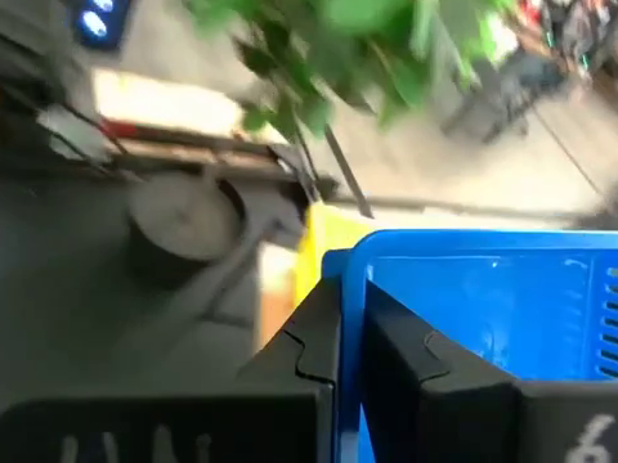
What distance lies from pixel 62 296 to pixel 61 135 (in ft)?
0.60

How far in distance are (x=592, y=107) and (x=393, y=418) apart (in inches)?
189.63

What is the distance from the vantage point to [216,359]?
45.9 cm

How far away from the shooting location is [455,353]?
0.223 feet

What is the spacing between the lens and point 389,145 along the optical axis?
2778 millimetres

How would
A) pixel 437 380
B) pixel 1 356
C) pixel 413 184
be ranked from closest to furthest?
pixel 437 380
pixel 1 356
pixel 413 184

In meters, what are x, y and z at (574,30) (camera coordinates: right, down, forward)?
(2.007, -1.521, 3.153)

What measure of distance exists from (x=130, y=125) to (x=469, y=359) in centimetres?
59.5

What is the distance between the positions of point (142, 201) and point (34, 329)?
6.05 inches

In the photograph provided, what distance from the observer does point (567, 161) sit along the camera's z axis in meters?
4.18

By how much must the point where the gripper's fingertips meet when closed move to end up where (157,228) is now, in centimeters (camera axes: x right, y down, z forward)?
(-15.6, -2.2, 29.7)

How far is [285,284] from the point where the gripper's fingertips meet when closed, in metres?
0.26

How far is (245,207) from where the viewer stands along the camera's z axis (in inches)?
18.88

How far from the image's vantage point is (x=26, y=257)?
42.4 centimetres

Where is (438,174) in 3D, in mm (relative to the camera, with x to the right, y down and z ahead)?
(875, -388, 2862)

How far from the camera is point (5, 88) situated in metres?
0.39

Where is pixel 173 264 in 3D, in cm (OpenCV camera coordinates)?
(-13.1, 3.2, 40.8)

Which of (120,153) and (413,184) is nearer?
(120,153)

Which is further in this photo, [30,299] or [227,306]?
[227,306]

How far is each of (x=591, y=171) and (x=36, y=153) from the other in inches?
181.25

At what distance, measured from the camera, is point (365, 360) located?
87mm

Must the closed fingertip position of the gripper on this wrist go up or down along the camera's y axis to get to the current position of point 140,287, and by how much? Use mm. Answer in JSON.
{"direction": "down", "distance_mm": 43}

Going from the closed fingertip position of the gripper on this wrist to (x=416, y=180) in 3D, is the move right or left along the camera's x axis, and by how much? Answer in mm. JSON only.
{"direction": "right", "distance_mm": 665}

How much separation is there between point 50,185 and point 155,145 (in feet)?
0.48

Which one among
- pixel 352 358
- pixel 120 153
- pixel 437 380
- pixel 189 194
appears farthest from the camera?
pixel 120 153

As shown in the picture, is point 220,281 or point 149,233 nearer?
point 149,233

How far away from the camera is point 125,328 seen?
0.43 meters
